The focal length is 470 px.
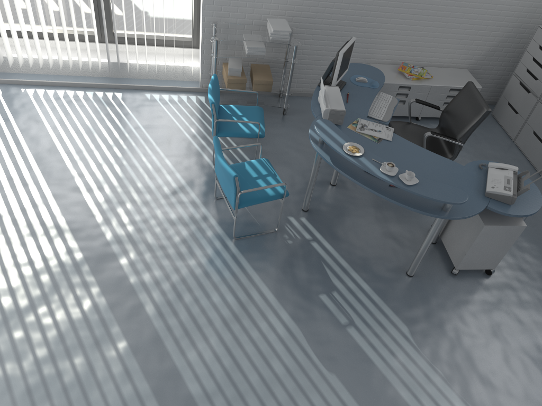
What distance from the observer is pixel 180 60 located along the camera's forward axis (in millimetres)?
5466

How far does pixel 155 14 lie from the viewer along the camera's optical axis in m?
5.32

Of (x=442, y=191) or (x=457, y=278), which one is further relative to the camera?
(x=457, y=278)

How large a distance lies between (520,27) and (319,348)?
447cm

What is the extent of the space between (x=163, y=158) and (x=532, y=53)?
164 inches

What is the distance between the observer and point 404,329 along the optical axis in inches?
136

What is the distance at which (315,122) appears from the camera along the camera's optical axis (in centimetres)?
363

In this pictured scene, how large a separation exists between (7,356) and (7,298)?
0.45 m

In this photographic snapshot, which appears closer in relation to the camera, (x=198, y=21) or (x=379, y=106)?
(x=379, y=106)

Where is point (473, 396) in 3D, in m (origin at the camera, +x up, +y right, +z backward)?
(-1.30, 1.36, -3.15)

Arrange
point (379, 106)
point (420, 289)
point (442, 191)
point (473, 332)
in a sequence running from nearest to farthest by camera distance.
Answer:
point (442, 191)
point (473, 332)
point (420, 289)
point (379, 106)

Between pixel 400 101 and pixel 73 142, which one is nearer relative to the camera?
pixel 73 142

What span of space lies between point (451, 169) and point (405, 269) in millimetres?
888

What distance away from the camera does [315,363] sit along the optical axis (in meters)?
3.17

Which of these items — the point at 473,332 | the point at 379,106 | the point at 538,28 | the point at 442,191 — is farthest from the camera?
the point at 538,28

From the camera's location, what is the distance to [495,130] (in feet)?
18.4

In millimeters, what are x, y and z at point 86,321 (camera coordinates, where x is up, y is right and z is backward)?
(-803, -1251, -3173)

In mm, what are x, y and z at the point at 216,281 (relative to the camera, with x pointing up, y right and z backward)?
(-593, -414, -3544)

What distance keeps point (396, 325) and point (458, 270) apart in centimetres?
81

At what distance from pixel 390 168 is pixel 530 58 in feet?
10.3

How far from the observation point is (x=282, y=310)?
3438 millimetres

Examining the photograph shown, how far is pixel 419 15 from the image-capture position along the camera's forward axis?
5116 millimetres

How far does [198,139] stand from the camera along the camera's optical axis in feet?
15.6
